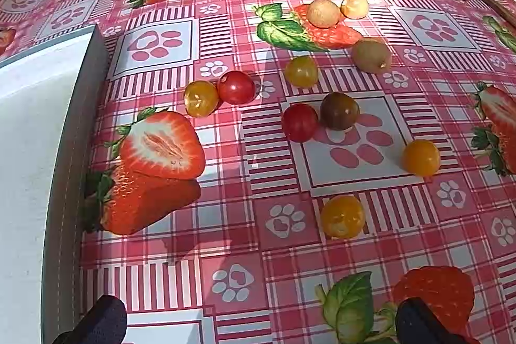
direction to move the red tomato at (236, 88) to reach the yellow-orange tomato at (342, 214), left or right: right
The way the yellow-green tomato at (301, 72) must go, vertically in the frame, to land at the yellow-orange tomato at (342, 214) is down.
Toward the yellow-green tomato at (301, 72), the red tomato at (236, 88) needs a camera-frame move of 0.04 m right, 0.01 m up and 0.01 m forward.
